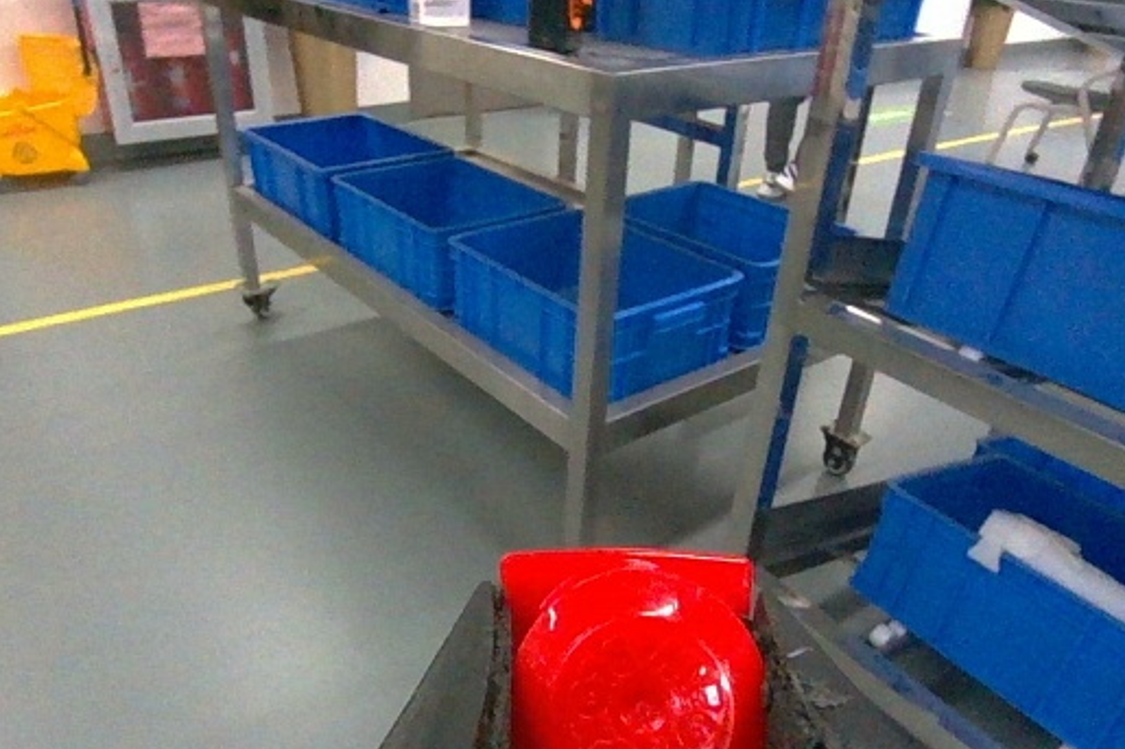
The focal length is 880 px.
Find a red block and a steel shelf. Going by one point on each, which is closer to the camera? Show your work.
Red block: at (632, 702), depth ~ 8.4 cm
Steel shelf: at (874, 346), depth ~ 96.4 cm
Depths: 8.4 < 96.4
Closer to the camera: red block
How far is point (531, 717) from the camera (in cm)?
8.5
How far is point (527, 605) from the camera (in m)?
0.094
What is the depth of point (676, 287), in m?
1.607
